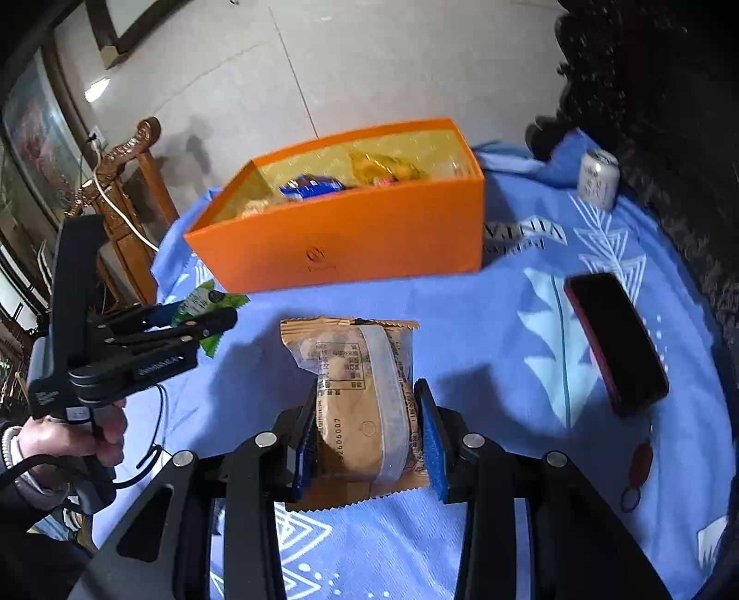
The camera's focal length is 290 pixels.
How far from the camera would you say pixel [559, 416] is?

184 mm.

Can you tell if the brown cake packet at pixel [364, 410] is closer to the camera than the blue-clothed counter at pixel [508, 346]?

Yep.

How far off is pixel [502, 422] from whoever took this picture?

198 mm.

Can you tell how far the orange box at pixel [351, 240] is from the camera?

276 mm.

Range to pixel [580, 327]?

227 mm.

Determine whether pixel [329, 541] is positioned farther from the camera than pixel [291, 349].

Yep.

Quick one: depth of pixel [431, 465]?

81 mm.

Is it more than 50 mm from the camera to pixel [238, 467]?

Yep.

